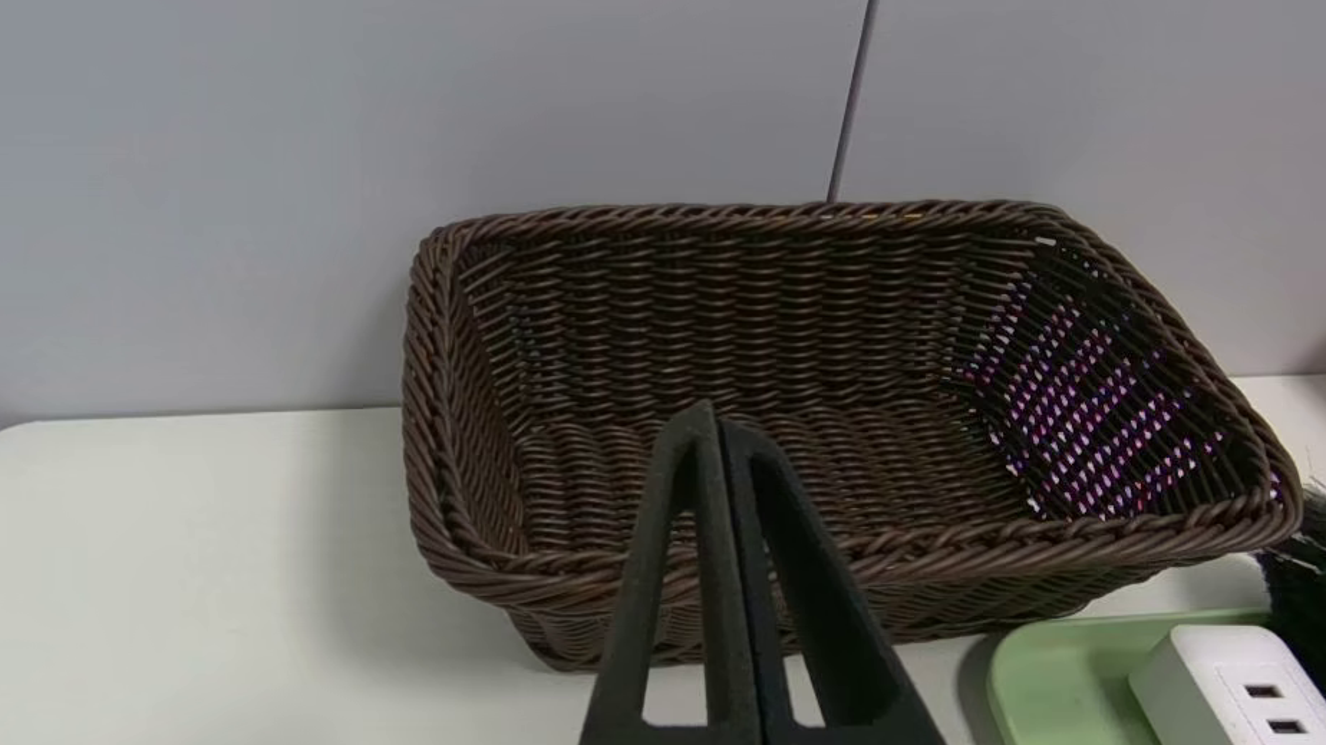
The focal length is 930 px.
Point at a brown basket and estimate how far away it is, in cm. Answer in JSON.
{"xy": [840, 339], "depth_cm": 44.3}
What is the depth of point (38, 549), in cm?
39.1
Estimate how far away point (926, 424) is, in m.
0.452
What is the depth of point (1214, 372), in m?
0.342
